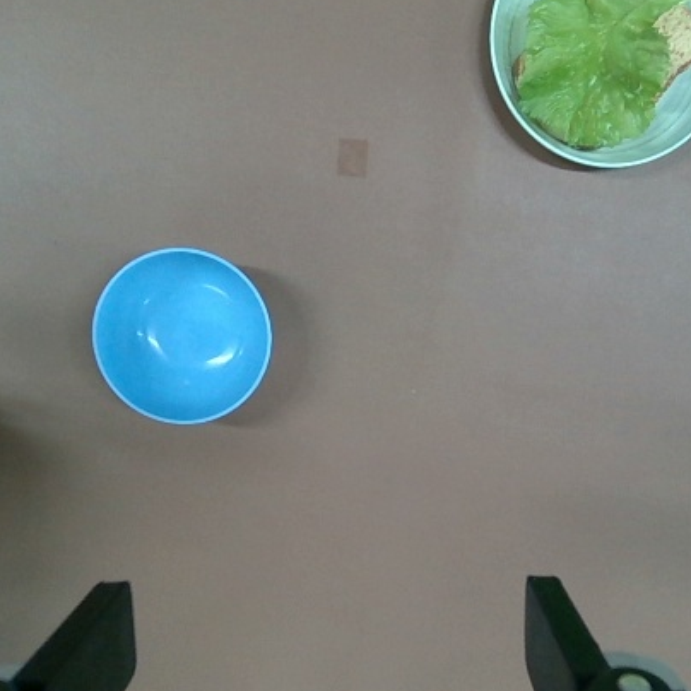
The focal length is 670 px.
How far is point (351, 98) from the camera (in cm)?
53.8
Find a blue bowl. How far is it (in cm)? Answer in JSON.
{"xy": [182, 324], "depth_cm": 55.0}
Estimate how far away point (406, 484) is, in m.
0.581
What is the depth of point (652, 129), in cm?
54.3
